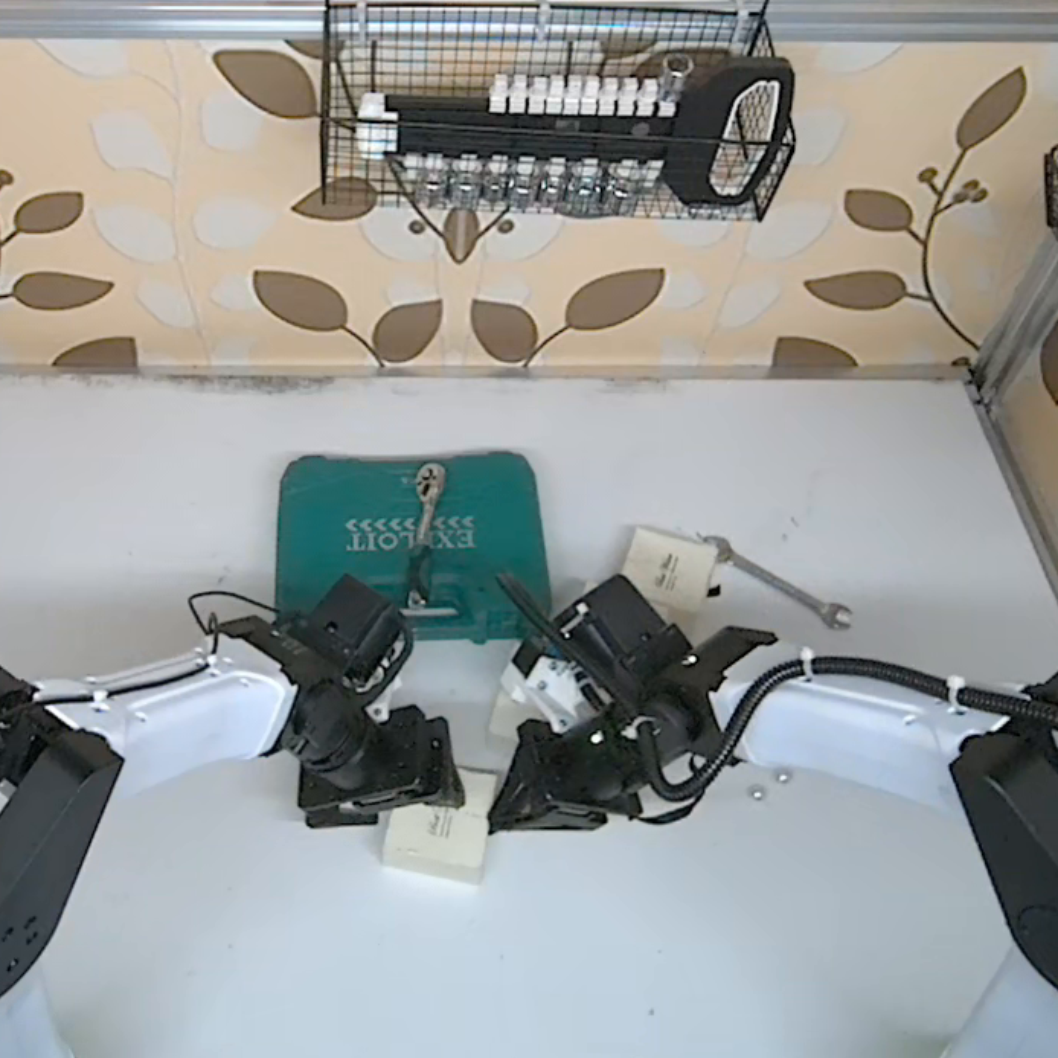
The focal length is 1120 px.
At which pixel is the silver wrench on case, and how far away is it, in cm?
(429, 482), 104.7 cm
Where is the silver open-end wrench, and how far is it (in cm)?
(836, 613), 102.9 cm
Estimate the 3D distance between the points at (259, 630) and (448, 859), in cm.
28.0
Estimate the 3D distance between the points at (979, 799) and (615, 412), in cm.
76.8
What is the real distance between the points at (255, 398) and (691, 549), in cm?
48.3
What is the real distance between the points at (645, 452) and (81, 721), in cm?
79.5
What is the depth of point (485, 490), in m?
1.064
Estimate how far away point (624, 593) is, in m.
0.767
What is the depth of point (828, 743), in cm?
59.2
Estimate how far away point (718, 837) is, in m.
0.898
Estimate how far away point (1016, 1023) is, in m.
0.569
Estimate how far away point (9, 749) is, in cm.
52.7
